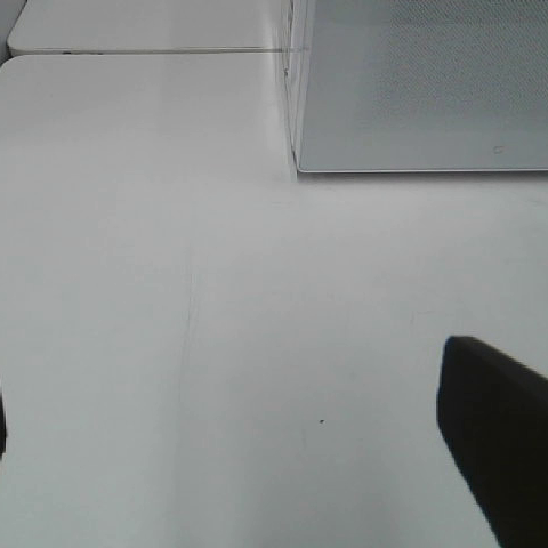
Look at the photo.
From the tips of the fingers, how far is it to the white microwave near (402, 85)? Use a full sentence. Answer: Distance from the claw tips to the white microwave near (402, 85) is estimated at 16.1 inches.
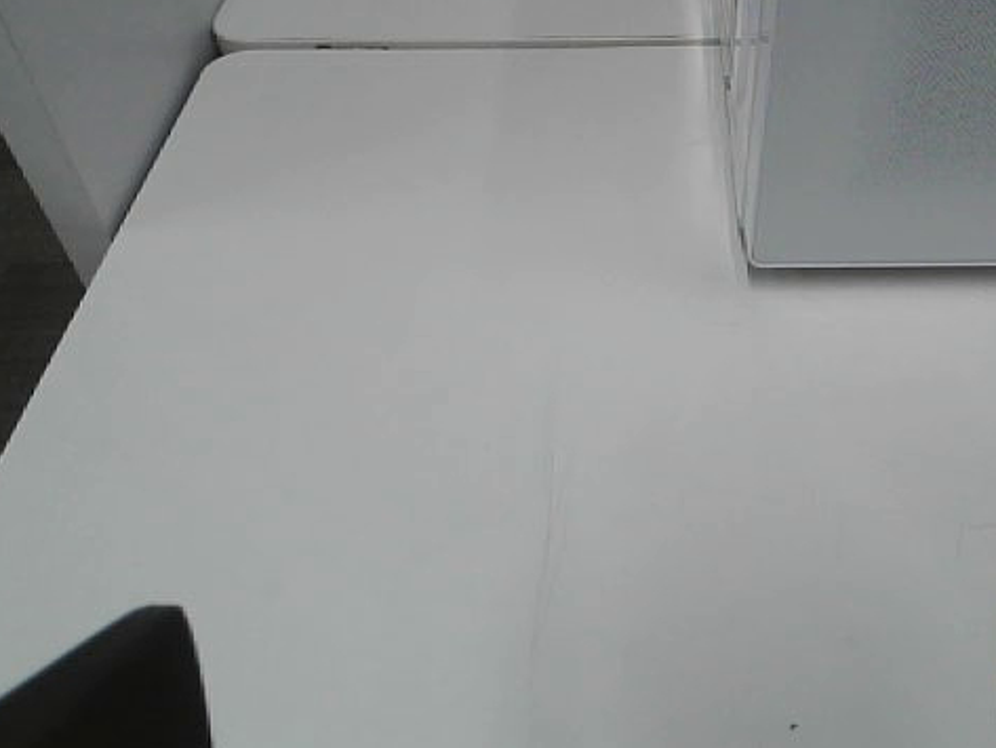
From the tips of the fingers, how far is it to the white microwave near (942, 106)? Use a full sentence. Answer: Distance from the claw tips to the white microwave near (942, 106) is estimated at 16.1 inches.
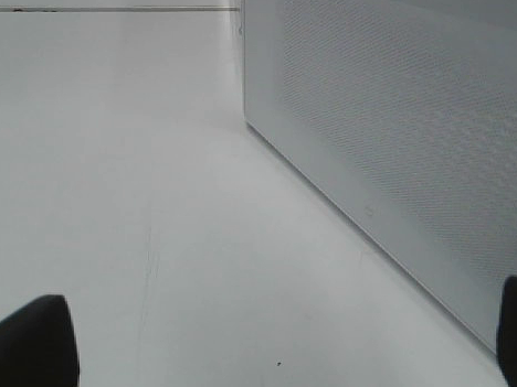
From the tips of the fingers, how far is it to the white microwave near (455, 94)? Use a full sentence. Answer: Distance from the claw tips to the white microwave near (455, 94) is estimated at 9.2 inches.
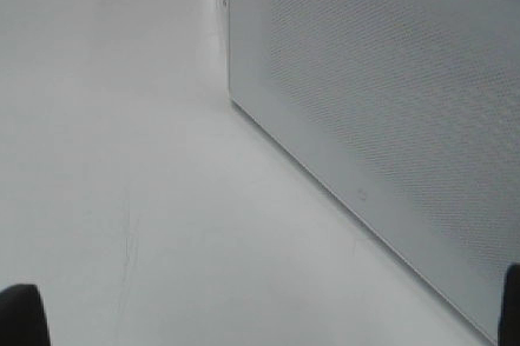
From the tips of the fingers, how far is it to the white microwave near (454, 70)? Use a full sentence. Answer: Distance from the claw tips to the white microwave near (454, 70) is estimated at 9.2 inches.
